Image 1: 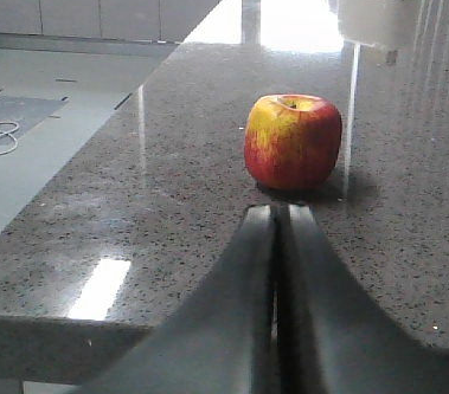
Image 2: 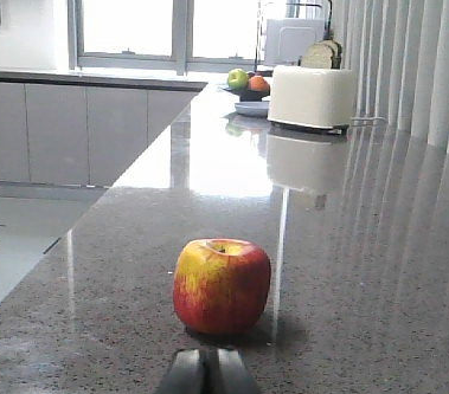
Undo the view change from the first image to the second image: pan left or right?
left

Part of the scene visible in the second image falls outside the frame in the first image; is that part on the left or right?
right

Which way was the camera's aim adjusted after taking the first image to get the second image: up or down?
up

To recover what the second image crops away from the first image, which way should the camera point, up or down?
down

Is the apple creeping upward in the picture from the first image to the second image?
no

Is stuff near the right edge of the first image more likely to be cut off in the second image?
no

